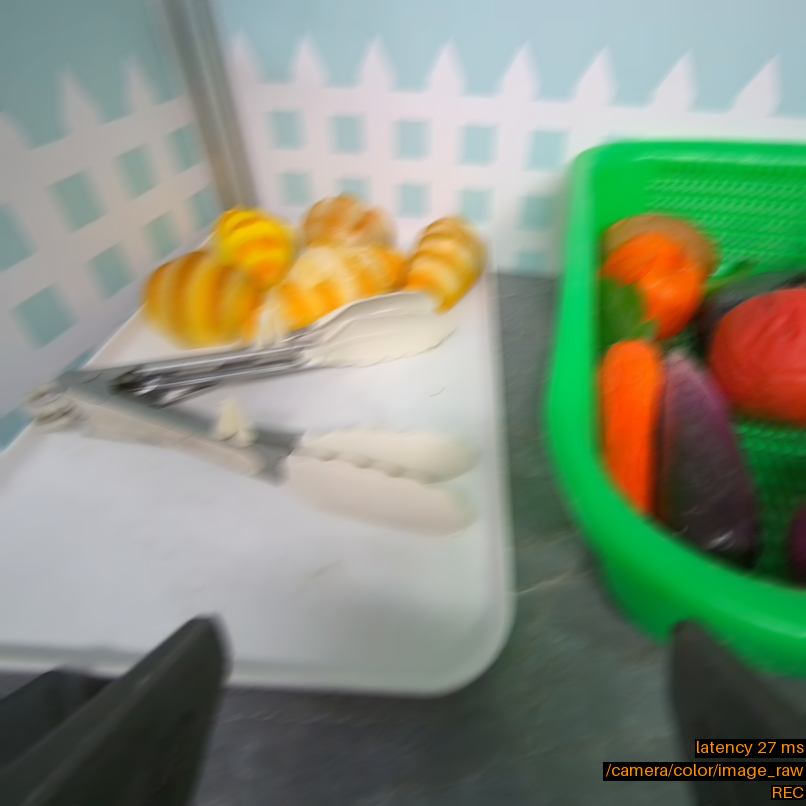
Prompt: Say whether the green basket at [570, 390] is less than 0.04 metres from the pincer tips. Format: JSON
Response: {"answer": false}

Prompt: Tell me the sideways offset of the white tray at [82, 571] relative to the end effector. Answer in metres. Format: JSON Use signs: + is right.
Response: {"right_m": -0.163}

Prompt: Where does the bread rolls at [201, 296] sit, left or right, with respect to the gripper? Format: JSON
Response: {"answer": "left"}

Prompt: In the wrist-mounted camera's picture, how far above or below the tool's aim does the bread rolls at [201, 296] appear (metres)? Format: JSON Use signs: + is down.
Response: {"down_m": -0.003}

